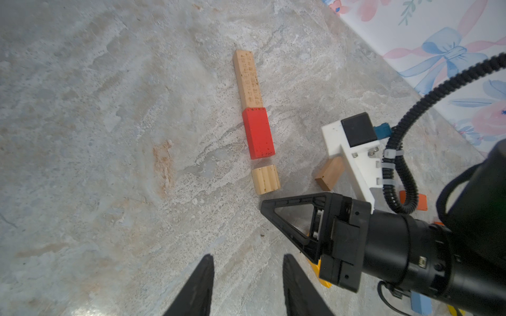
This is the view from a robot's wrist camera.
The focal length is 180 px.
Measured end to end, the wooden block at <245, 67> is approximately 7 cm.
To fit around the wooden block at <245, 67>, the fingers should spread 3 cm.
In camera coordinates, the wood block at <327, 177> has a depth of 25 cm.
